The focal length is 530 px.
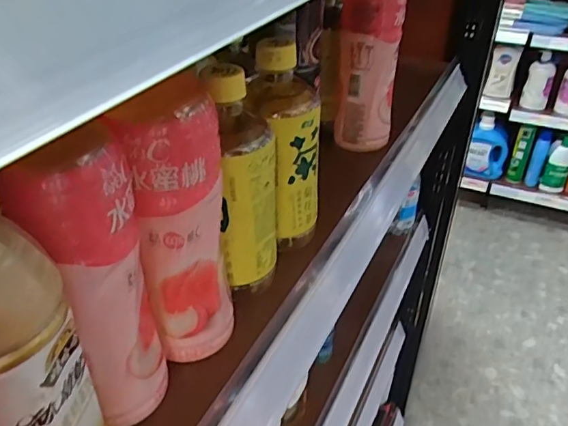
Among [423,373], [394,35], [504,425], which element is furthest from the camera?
[423,373]

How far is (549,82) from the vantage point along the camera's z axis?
6.185 feet

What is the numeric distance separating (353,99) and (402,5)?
11.0cm

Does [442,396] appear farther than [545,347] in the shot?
No

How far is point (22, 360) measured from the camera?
206mm

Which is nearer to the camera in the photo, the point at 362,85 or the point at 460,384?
the point at 362,85

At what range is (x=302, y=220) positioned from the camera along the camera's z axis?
0.447 meters

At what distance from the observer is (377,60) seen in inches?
22.37

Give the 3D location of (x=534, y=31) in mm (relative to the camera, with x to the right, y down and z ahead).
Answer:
(856, -619, 1844)

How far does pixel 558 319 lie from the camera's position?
1.809 metres

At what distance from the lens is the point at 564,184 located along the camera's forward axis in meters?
2.065

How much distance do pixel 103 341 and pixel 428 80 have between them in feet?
2.745

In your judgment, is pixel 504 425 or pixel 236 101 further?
pixel 504 425

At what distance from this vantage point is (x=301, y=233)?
1.499 ft

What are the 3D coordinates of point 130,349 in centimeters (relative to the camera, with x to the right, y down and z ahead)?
(-8.5, 7.6, 29.4)

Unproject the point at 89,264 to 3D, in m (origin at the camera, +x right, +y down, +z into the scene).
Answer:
(-0.093, 0.024, 0.250)

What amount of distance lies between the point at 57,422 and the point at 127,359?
0.221 feet

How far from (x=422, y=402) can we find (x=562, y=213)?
1.019 metres

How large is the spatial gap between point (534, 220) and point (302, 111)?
198.3 cm

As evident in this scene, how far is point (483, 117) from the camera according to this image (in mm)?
1987

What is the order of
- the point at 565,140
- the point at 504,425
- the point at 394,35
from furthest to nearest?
the point at 565,140
the point at 504,425
the point at 394,35

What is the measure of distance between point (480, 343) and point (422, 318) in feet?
1.631

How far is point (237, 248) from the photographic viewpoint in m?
0.381
